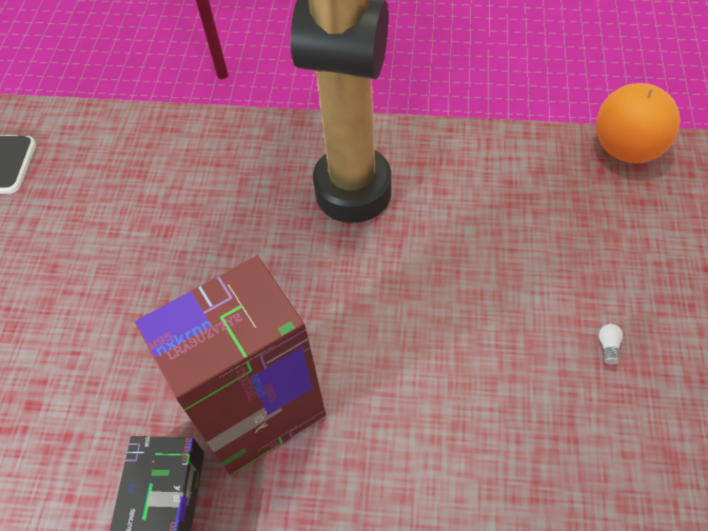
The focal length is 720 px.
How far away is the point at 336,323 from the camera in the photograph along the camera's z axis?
0.65 metres

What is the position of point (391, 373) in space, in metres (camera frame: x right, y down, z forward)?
(0.032, 0.093, 0.619)

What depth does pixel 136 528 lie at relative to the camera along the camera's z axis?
0.53 m

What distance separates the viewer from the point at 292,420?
0.57 meters

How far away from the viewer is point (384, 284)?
665mm

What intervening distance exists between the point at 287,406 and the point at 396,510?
121mm

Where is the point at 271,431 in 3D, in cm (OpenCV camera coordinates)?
(-6.3, 12.8, 55.8)

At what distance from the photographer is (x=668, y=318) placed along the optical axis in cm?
63.2

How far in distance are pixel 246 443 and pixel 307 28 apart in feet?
1.02

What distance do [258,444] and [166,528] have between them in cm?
8.7

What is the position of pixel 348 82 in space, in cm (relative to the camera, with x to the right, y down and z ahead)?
(-0.4, -14.3, 56.4)

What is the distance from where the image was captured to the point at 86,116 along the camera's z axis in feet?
2.60

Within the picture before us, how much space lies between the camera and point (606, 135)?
27.37 inches

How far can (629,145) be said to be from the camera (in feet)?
2.24

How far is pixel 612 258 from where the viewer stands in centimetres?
66.8
